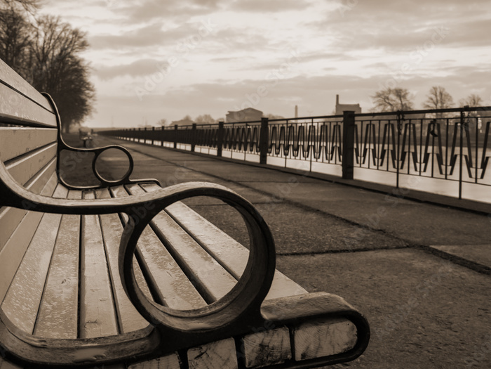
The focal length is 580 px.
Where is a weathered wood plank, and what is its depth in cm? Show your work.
Location: (224, 246)
Edges: (141, 185), (291, 295)
Size in the image = sqrt((291 - 141)**2 + (295 - 185)**2) = 186 px
True size ~ 89.1 cm
Distance from the camera = focal length * true size / size in the image = 580 * 89.1 / 186 = 277.8 cm
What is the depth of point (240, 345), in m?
2.088
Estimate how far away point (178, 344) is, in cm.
202.5
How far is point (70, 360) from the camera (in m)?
1.972
